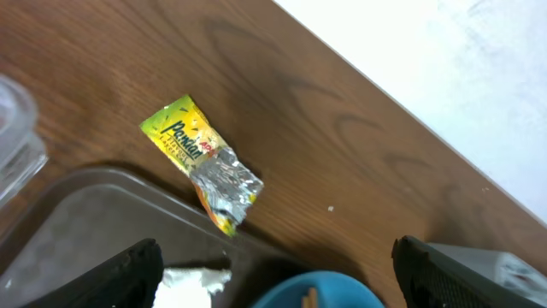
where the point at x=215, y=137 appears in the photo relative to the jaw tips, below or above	Above
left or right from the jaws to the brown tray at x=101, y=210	Left
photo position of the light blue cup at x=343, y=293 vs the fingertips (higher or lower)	Lower
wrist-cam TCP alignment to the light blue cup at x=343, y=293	7.3 cm to the right; 19.1 cm down
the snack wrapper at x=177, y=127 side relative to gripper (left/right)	Left
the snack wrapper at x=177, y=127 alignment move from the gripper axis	9.6 cm to the left; 2.4 cm down
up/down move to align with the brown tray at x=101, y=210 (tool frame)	7.2 cm down
